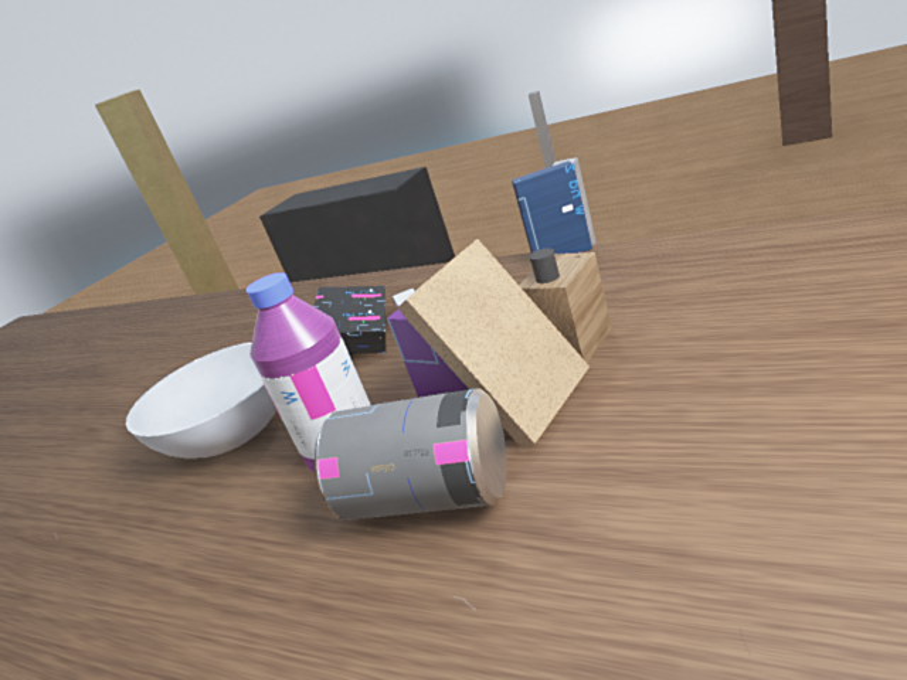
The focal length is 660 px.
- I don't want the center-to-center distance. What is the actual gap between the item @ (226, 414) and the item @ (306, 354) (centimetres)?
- 3.5cm
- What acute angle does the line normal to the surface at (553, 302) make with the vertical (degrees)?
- 90 deg
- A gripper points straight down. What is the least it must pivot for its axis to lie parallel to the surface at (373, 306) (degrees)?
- 72 deg
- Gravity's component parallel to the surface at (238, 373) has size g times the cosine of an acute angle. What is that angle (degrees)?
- 29 deg
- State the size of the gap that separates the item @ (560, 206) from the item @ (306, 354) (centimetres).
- 28.9cm
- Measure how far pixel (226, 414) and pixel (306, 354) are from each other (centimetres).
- 11.8cm
